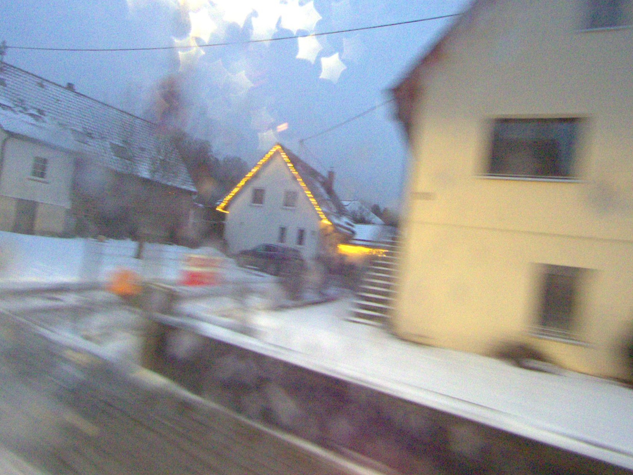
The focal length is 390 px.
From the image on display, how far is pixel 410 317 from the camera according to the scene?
8.00 m

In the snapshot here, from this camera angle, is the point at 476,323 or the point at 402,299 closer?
the point at 476,323

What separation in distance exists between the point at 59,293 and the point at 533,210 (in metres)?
8.85

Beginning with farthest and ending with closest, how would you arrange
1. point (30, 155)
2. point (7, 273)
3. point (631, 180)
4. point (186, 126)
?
point (30, 155) → point (7, 273) → point (631, 180) → point (186, 126)

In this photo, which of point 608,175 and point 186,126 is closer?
point 186,126

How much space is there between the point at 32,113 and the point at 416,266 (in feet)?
83.9

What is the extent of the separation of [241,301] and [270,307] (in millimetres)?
1230

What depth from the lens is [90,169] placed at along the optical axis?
24.6 metres

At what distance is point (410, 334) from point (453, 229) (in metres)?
2.20

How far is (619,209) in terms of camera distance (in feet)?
23.0

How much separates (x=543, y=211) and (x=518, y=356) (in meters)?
2.60

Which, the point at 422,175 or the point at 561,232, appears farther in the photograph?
the point at 422,175

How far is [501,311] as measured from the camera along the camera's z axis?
744 cm

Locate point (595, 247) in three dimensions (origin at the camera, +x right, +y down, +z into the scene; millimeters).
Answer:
(4890, 173, 7057)

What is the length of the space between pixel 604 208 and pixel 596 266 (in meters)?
1.00

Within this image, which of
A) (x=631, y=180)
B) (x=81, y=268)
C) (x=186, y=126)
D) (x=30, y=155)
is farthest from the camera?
(x=30, y=155)

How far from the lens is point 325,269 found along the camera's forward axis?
12.5 m

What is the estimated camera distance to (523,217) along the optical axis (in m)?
7.51

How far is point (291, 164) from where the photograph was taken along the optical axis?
28.6 metres

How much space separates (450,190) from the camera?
8.00 meters

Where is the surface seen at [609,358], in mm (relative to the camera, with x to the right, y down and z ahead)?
(5008, 1999, 6858)

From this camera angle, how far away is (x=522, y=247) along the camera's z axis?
7.44m

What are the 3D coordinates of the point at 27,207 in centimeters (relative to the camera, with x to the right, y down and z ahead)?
(-1467, -146, 1926)
